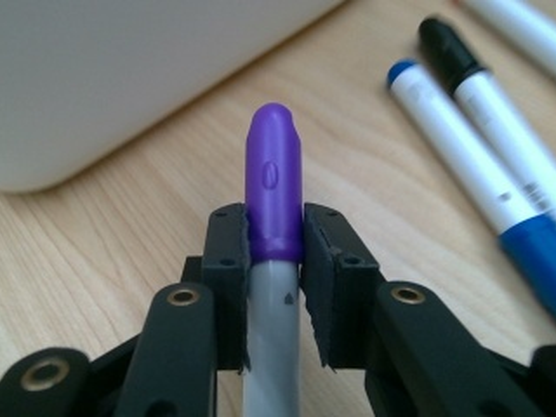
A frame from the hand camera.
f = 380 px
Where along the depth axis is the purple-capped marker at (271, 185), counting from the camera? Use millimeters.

About 98 mm from the camera.

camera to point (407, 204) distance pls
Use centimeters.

It's roughly 15.4 cm from the lens.

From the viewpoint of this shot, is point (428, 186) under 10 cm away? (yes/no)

no

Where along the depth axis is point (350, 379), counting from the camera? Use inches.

About 4.7 in.

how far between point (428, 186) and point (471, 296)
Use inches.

Somewhere around 1.8 in.

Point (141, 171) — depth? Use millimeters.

Roughly 156 mm.

